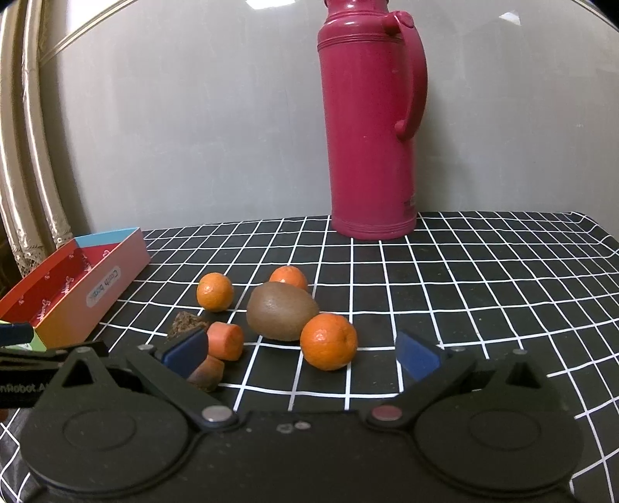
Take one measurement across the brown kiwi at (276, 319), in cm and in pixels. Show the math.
Actual size ≈ 4.9 cm
Opposite edges: (267, 338), (294, 285)
Size in pixels = √((294 − 267)² + (338 − 285)²) = 59 px
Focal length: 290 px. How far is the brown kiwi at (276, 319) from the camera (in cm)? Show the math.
Depth = focal length × actual size ÷ size in pixels = 290 × 4.9 ÷ 59 = 24.1 cm
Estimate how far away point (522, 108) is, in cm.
35.4
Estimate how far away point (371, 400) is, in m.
0.180
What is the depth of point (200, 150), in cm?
49.0
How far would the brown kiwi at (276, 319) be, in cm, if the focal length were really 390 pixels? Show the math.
Depth = focal length × actual size ÷ size in pixels = 390 × 4.9 ÷ 59 = 32.4 cm
